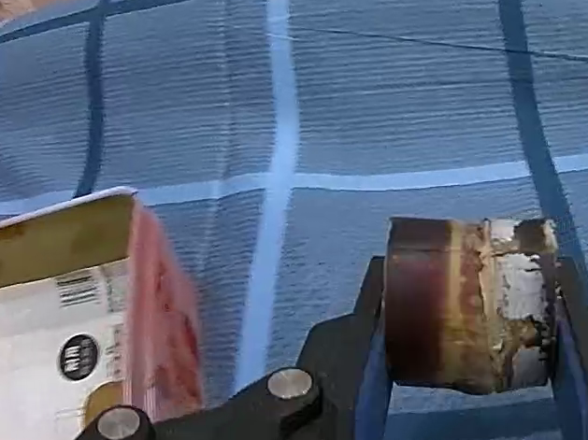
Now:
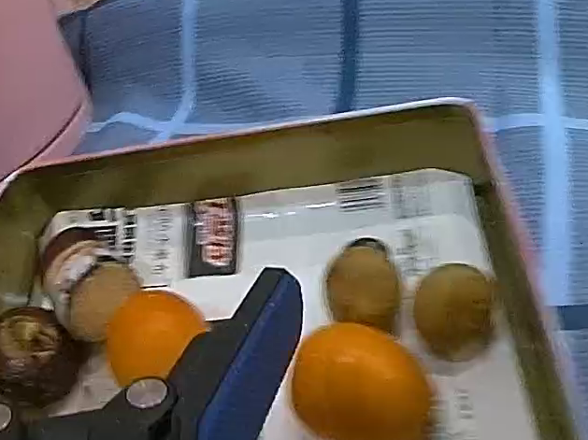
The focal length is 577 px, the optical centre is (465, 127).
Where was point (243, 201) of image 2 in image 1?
out of view
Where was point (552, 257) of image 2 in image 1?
[244, 359]
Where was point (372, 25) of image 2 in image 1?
[113, 84]
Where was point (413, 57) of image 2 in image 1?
[152, 115]
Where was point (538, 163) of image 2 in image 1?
[253, 237]
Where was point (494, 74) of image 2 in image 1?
[228, 127]
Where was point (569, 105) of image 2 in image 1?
[303, 157]
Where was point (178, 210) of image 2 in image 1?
out of view
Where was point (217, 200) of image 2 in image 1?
out of view
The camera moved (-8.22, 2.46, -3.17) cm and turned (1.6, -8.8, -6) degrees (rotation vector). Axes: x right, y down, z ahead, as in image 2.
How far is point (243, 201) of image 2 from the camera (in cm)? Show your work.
Match in image 1: out of view, so can't triangulate
Depth by eye: about 22.1 cm
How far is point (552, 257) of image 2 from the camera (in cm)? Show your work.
Match in image 1: (244, 359)
Lens distortion: too large to triangulate
Depth by eye: about 20.3 cm
